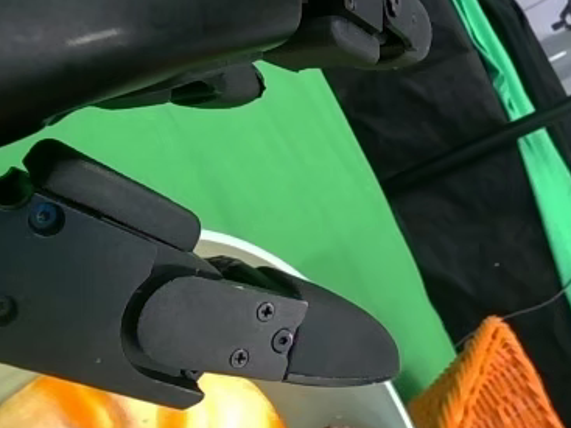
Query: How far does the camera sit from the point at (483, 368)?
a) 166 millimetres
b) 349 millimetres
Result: b
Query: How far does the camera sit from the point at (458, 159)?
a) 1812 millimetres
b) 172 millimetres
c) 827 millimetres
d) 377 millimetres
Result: c
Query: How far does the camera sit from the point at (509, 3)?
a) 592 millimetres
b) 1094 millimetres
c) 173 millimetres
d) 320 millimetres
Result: b
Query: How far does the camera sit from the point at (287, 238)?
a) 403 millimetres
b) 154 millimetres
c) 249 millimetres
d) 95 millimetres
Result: a
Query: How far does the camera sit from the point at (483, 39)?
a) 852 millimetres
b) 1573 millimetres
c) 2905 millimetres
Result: a
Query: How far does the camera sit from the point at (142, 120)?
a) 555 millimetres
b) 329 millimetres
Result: b
